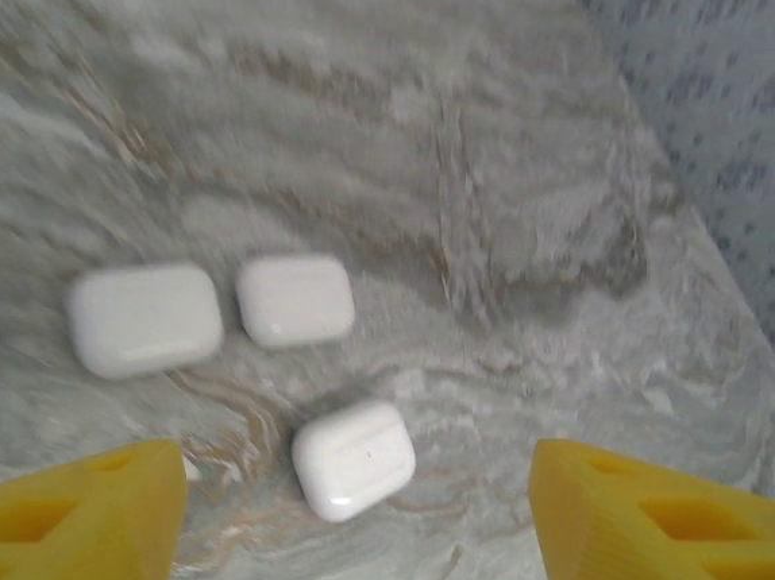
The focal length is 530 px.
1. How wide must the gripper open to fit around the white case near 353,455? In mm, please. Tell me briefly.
The white case near 353,455 has a width of 56 mm.
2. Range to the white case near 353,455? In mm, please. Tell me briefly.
The distance from the camera to the white case near 353,455 is 237 mm.
